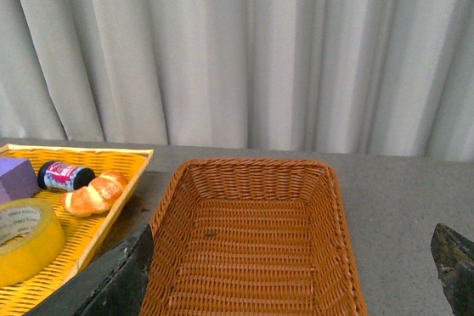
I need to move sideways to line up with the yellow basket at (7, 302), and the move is twelve inches left.
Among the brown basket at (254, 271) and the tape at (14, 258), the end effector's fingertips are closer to the brown basket.
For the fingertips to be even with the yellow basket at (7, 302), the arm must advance seven inches.
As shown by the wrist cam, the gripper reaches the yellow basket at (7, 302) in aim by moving down.
